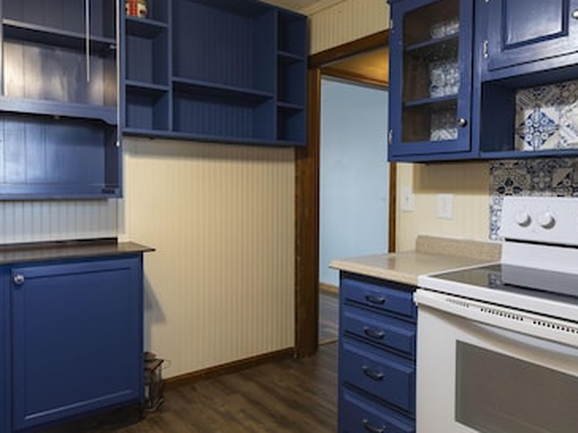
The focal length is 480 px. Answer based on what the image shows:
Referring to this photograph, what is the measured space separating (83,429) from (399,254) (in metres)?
1.77

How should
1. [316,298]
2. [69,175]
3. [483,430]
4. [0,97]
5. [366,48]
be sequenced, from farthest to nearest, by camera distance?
[316,298], [366,48], [69,175], [0,97], [483,430]

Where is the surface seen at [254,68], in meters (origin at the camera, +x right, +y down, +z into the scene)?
(-0.23, -0.96, 3.05)

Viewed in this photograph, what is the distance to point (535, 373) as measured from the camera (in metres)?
1.43

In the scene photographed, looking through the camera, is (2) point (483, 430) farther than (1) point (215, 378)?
No

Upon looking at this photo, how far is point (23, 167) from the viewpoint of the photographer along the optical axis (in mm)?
2251

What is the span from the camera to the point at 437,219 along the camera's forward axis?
2.46 m

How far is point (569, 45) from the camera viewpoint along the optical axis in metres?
1.67

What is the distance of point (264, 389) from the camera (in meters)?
2.85

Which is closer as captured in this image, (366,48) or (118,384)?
(118,384)

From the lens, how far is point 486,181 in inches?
88.3

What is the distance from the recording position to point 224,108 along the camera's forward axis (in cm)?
298

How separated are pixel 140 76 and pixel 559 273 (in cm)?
223

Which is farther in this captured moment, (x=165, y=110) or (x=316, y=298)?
(x=316, y=298)

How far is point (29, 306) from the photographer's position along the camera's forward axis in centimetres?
200

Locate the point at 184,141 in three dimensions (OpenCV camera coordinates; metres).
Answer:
(-0.62, -0.44, 2.77)

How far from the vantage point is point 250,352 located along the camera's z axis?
3174mm

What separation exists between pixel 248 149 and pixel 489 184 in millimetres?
1469

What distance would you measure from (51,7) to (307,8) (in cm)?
165

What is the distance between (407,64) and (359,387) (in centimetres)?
147

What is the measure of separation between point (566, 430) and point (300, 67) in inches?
96.6

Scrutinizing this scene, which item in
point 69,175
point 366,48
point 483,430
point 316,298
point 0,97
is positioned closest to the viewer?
point 483,430

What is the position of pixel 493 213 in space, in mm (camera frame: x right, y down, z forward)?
(919, -18, 2212)
